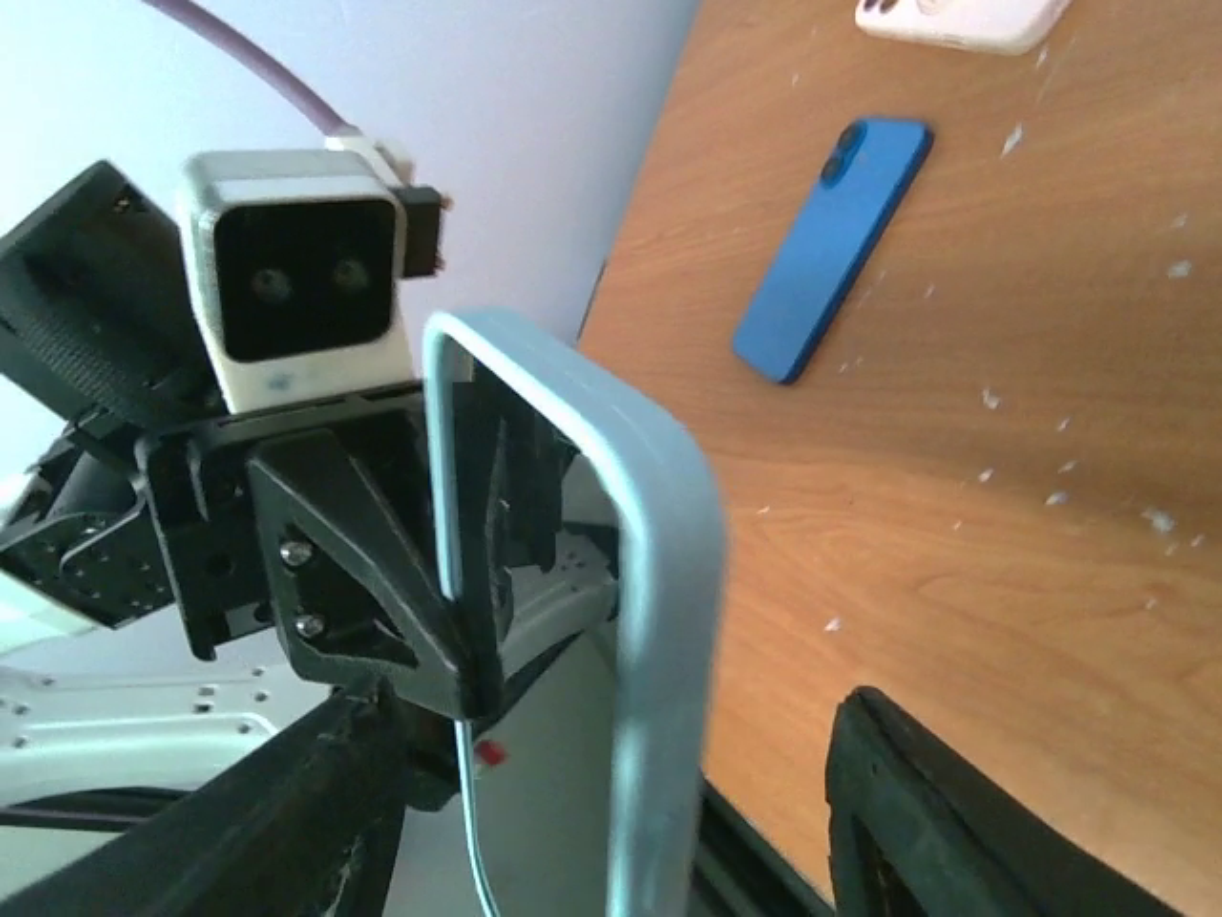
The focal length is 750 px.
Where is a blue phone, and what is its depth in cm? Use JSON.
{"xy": [871, 167], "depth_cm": 38.7}
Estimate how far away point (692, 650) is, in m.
0.08
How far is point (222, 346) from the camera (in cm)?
17.1
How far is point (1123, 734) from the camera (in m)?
0.22
